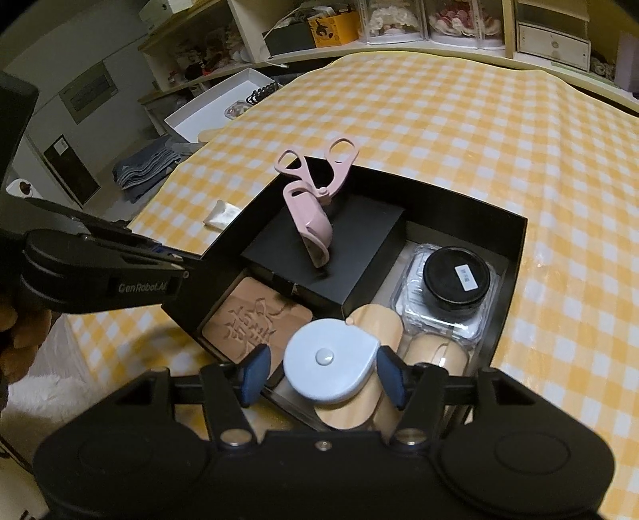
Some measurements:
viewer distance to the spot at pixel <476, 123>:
0.31 metres
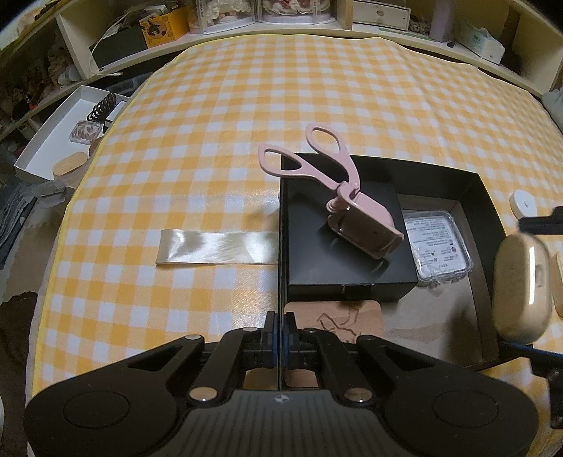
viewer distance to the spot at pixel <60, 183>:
0.35 metres
